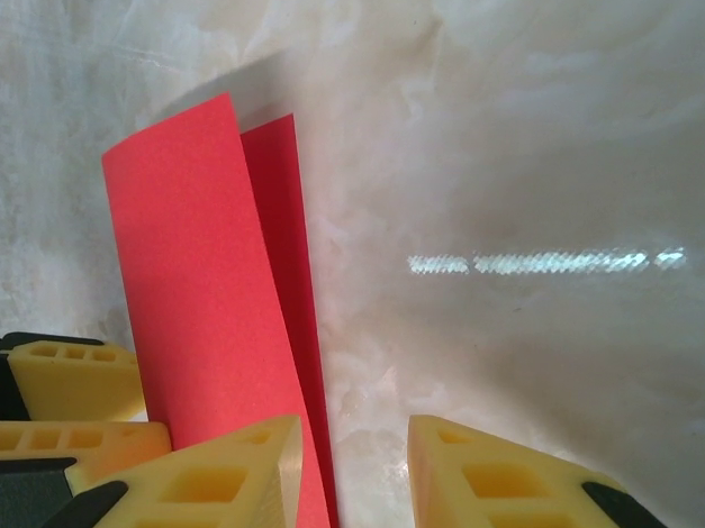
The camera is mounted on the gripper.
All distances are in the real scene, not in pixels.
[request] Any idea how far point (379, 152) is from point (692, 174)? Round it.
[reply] Approx. 3 inches.
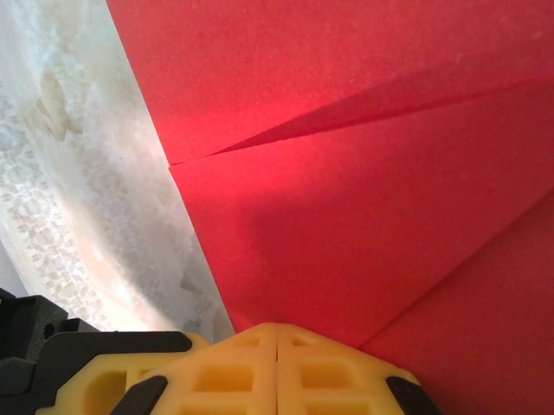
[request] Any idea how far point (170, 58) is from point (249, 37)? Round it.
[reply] Approx. 1 inch.
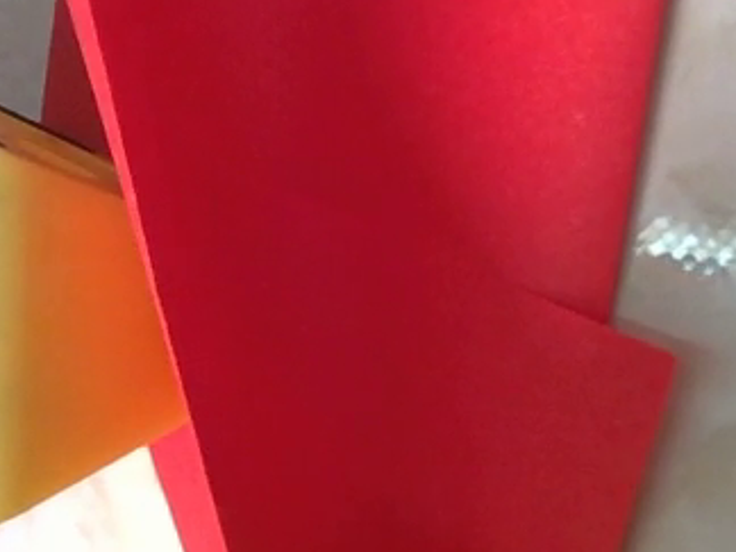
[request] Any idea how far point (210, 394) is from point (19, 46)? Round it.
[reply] Approx. 3 inches.
